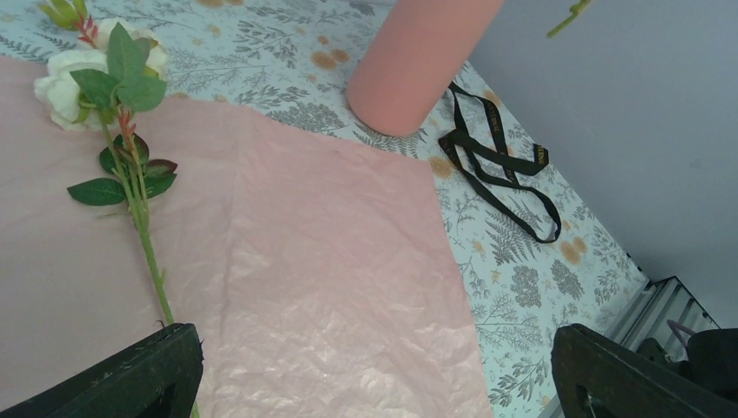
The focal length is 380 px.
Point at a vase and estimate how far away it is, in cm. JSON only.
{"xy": [432, 30], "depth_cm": 41.5}
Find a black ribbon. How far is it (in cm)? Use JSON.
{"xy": [457, 138], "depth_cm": 60.0}
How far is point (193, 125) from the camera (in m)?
0.400
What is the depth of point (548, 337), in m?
0.472
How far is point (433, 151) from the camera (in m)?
0.574
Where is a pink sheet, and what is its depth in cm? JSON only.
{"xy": [316, 287], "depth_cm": 36.6}
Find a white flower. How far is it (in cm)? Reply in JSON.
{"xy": [55, 87], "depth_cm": 31.6}
